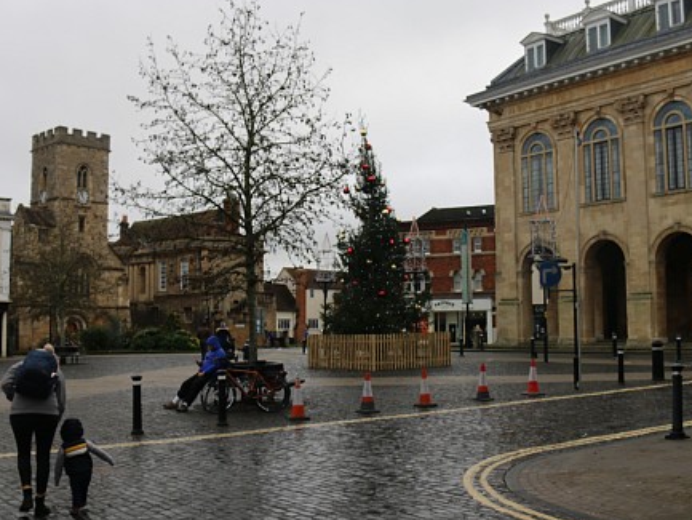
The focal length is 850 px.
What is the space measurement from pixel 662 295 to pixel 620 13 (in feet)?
52.6

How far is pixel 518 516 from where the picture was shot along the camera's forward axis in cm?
766

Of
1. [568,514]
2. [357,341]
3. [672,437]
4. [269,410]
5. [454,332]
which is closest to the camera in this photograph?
[568,514]

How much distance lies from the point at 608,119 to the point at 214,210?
81.3 ft

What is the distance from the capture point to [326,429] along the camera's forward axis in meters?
14.0

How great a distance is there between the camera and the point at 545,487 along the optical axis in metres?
8.85

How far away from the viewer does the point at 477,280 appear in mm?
72497

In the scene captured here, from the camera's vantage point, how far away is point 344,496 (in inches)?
343

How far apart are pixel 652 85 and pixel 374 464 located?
34738 mm

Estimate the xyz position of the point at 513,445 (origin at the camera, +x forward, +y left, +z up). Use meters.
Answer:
(11.78, -2.33, -2.58)

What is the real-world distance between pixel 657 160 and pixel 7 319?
136 ft

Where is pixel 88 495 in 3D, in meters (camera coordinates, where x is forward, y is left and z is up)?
(9.09, 2.68, -2.45)

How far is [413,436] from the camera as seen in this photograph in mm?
12936

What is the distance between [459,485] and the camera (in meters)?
9.17

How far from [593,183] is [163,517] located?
126ft

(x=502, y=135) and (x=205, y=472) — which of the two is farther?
(x=502, y=135)

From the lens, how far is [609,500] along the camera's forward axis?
8.06 metres

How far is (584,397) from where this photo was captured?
1771cm

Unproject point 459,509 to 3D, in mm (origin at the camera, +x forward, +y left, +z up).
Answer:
(8014, -1070, -2346)

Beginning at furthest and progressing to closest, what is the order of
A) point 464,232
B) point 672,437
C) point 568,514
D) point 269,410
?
point 464,232
point 269,410
point 672,437
point 568,514

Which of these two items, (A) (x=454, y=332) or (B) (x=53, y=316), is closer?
(B) (x=53, y=316)

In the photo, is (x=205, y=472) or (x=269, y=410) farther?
(x=269, y=410)

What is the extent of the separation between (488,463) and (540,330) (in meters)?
42.1
